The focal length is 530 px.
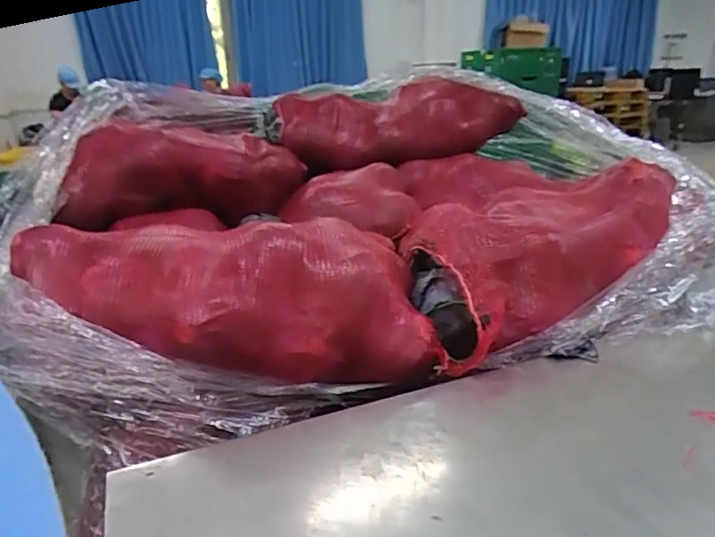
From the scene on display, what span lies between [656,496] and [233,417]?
0.589m

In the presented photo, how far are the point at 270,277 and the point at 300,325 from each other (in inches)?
3.60

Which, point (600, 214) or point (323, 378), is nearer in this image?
point (323, 378)

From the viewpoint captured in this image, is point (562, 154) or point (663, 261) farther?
point (562, 154)

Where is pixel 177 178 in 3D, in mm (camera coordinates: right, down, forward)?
(-458, -228, 1356)

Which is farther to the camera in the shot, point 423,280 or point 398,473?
point 423,280

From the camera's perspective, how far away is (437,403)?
2.499 ft

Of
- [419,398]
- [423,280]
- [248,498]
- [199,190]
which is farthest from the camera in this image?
[199,190]

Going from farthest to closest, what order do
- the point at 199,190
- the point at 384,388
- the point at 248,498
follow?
the point at 199,190 > the point at 384,388 > the point at 248,498

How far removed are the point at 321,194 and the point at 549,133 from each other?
0.766m

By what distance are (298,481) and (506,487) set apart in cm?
24.0

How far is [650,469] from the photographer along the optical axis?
0.625m

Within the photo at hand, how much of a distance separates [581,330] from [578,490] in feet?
1.269

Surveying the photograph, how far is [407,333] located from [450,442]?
0.695 ft

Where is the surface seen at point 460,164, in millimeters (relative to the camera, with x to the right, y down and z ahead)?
(267, -271, 1394)

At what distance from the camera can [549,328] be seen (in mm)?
908

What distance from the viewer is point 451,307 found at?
35.30 inches

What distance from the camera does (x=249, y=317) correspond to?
0.819 metres

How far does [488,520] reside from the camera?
564mm

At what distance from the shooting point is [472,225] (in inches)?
38.41

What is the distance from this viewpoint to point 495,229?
3.269 ft

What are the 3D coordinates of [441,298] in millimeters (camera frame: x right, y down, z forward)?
(146, 53, 932)

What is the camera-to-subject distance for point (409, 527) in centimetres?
56.7
